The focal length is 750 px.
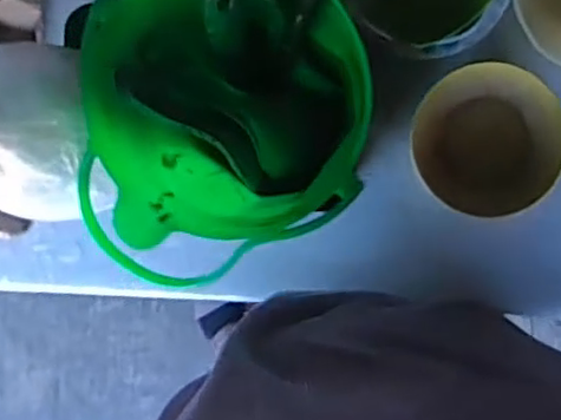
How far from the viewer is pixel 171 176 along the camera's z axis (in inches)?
19.21

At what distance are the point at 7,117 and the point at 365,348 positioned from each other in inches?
8.43

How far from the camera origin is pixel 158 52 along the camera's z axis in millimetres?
457

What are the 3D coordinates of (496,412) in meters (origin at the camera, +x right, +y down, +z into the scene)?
(0.085, 0.080, 0.287)

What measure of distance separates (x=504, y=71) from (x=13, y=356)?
115.8cm

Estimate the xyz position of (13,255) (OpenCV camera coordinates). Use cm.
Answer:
(-22.5, 3.9, 66.2)

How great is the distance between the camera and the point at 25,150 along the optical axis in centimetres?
39.9

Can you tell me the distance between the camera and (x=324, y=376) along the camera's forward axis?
0.336 m

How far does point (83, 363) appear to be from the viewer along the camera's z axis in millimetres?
1407

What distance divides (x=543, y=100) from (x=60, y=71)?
343 mm

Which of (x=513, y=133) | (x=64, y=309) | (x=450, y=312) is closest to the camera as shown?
(x=450, y=312)

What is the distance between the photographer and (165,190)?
0.462 m

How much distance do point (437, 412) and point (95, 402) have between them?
121.4 centimetres

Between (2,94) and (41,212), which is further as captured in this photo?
(41,212)

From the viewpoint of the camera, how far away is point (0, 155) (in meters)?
0.394

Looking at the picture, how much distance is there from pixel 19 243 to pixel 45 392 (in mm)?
844

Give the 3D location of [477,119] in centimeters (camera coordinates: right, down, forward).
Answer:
(16.1, -7.3, 59.7)

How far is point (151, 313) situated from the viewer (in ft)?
4.562

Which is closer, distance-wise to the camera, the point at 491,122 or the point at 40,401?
the point at 491,122

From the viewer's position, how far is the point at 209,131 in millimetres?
525

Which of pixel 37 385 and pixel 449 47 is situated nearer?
pixel 449 47

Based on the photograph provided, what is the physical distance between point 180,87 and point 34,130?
0.372 feet

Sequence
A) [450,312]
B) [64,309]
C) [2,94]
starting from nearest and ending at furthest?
[2,94], [450,312], [64,309]
